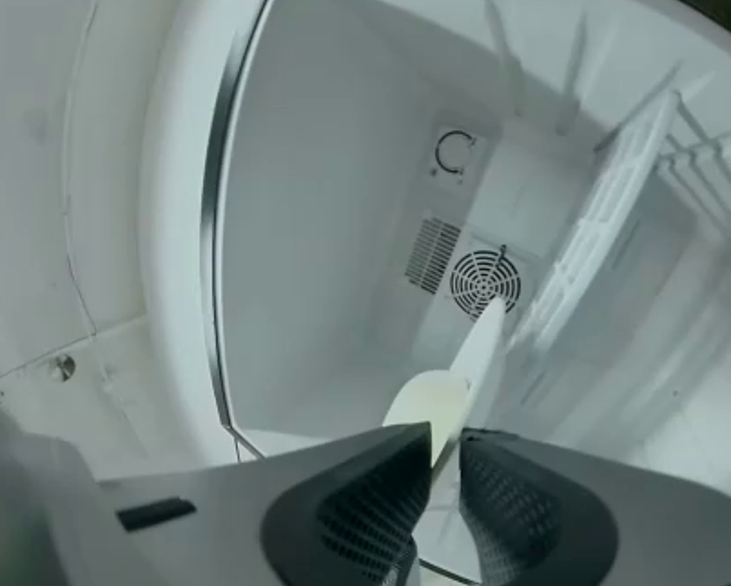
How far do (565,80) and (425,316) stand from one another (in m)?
0.290

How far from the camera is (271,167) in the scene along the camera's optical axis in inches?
6.79

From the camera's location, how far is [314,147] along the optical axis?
0.619ft

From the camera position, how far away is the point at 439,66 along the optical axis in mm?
173

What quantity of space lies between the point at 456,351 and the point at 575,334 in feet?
0.496

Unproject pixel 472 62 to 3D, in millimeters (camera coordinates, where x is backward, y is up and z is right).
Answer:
(-142, 156, 61)

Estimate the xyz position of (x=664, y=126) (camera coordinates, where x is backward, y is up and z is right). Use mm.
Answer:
(-58, 72, 116)

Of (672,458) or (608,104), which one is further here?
(672,458)

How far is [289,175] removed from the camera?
0.187 meters

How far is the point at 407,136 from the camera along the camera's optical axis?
0.257 m

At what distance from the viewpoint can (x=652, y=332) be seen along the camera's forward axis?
192mm

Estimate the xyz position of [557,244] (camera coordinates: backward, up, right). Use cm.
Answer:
(-23.1, 5.2, 19.3)

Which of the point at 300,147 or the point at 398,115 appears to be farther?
the point at 398,115

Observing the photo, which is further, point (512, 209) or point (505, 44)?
point (512, 209)

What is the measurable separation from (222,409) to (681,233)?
1.633 ft

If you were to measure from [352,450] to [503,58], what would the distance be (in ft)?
0.681

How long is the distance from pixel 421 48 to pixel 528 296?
0.822ft

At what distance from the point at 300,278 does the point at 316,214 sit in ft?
0.195

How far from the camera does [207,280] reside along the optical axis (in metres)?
0.192

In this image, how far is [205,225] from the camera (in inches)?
6.85

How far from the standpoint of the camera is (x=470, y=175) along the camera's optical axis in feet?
0.867
